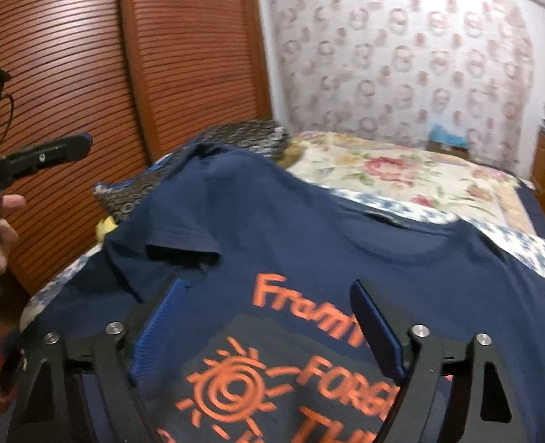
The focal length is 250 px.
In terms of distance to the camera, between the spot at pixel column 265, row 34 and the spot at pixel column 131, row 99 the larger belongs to the spot at pixel column 265, row 34.
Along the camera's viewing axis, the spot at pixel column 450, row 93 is 1338 millimetres out.
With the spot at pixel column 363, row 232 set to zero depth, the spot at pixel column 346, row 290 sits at -65 millimetres.
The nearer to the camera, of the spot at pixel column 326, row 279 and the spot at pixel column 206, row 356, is the spot at pixel column 206, row 356.
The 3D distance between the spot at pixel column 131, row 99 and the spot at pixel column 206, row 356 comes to 866 millimetres.
